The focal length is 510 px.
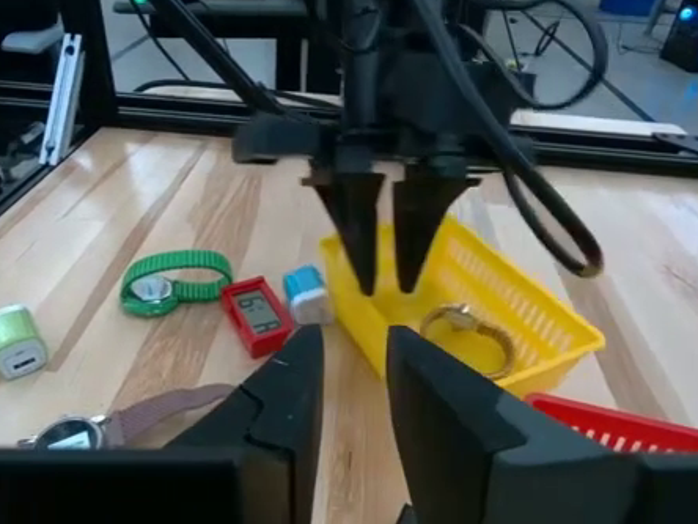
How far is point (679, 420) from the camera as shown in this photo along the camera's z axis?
328 millimetres

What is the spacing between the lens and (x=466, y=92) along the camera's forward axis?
23.3 centimetres

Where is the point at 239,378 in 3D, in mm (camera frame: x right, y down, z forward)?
(-69, 73, 319)

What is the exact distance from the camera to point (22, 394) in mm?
291

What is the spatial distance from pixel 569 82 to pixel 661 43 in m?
1.55

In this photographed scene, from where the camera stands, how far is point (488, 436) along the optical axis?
0.208ft

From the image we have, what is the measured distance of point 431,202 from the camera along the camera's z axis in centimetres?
29.8

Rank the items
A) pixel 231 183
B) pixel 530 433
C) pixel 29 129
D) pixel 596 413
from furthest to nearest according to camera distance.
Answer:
pixel 29 129 → pixel 231 183 → pixel 596 413 → pixel 530 433

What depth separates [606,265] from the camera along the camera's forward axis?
1.511 feet

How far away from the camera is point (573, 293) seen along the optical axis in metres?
0.42

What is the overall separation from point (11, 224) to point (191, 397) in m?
0.27

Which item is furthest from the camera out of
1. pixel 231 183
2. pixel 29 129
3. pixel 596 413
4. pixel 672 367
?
pixel 29 129

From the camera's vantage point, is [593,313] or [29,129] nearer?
[593,313]

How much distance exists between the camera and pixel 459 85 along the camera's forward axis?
233 millimetres

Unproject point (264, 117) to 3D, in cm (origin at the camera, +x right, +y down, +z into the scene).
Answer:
(-4.1, -7.1, 24.7)

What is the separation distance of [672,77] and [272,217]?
4627 mm

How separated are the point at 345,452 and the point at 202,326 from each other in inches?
5.31

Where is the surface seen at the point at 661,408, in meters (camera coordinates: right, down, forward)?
(0.195, 0.092, 0.335)

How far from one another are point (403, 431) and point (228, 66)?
0.55 m

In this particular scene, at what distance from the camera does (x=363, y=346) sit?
1.113ft

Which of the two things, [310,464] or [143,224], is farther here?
[143,224]

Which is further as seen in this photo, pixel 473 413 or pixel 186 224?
pixel 186 224

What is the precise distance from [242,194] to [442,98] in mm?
302
